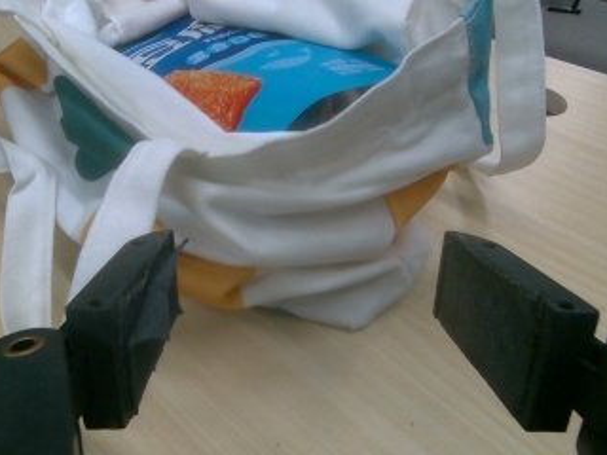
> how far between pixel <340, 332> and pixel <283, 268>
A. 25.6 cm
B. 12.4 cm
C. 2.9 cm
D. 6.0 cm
D. 6.0 cm
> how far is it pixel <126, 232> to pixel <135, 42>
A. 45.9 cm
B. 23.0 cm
B. 23.0 cm
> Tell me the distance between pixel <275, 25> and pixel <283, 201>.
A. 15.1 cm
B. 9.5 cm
A. 15.1 cm
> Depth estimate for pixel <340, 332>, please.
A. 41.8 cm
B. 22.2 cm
B. 22.2 cm
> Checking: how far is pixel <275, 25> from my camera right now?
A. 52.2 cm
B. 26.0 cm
B. 26.0 cm
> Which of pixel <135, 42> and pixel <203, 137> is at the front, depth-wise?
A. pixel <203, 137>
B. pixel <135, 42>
A. pixel <203, 137>
